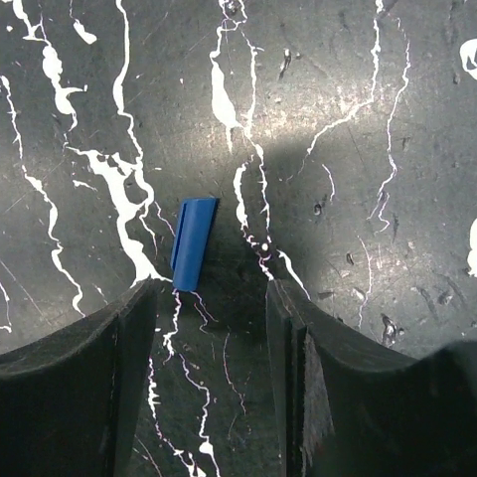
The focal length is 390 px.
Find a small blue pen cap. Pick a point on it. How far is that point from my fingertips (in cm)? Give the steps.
Where the fingertips would meet: pixel (210, 286), depth ≈ 14.9 cm
Small blue pen cap: pixel (190, 243), depth ≈ 16.5 cm
Forward = object depth - fingertip depth = 16.5 - 14.9 = 1.6 cm
Right of the fingertips ≈ -1.0 cm
Down from the fingertips ≈ -1.6 cm
Distance = √(forward² + right² + down²) = √(1.6² + (-1.0)² + (-1.6)²) = 2.5 cm
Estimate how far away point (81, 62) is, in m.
0.16
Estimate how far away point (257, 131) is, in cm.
16.3
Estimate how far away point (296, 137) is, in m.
0.16
